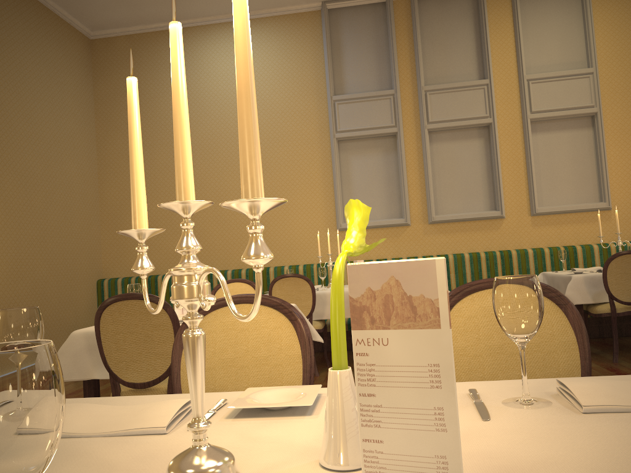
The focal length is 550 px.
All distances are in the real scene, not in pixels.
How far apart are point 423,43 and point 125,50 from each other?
4.11 meters

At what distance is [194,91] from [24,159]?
2407 millimetres

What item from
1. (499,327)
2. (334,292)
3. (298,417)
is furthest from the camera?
(499,327)

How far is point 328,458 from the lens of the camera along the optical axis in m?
0.73

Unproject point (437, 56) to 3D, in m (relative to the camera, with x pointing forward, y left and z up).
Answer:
(7.17, -1.60, 2.37)

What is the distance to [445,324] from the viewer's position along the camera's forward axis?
594mm

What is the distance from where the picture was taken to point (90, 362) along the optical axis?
2965 millimetres

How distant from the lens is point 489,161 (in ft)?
23.1

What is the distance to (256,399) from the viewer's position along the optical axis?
1084 mm

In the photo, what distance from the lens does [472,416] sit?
3.03 ft

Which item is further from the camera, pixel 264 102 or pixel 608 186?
pixel 264 102

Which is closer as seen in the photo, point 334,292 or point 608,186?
point 334,292

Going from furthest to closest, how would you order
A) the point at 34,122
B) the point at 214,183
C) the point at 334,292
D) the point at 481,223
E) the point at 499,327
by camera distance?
the point at 214,183
the point at 481,223
the point at 34,122
the point at 499,327
the point at 334,292

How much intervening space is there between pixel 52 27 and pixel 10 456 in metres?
7.62

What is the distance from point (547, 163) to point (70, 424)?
6.96 metres

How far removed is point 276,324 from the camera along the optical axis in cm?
165

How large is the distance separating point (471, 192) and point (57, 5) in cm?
575

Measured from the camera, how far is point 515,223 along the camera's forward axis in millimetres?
6895

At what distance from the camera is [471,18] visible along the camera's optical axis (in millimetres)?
7133

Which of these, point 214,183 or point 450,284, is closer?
point 450,284

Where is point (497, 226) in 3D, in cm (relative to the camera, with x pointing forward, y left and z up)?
(692, -231, 12)

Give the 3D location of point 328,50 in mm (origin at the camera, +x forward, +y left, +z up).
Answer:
(7221, -175, 2455)

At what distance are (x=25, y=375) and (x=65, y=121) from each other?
7.35 m
